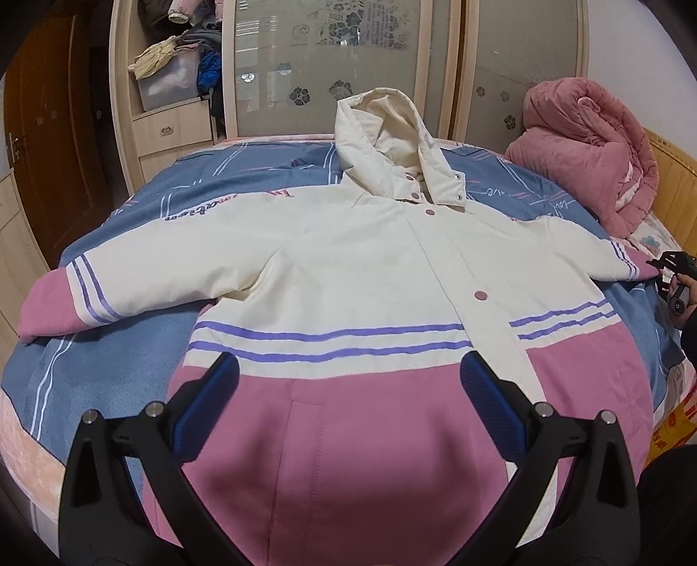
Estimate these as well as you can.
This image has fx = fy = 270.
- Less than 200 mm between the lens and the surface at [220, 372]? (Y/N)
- Y
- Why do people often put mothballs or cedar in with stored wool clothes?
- They help keep away moths whose larvae eat holes in wool.
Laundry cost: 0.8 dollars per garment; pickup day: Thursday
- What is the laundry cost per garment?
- The laundry cost is 0.8 dollars per garment.
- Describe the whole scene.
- A bedroom is seen from behind a dark two-fingered gripper with blue pads. A garment in cream and pink is spread out on a bed with a blue cover, and a rolled pink quilt sits to one side. Behind the bed are frosted panels with flower patterns and shelves holding clothes and a plastic bin.
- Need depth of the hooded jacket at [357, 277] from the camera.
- Approx. 277 mm
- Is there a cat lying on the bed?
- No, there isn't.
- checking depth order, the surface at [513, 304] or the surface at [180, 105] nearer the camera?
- The surface at [513, 304]
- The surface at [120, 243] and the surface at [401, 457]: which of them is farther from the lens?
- The surface at [120, 243]
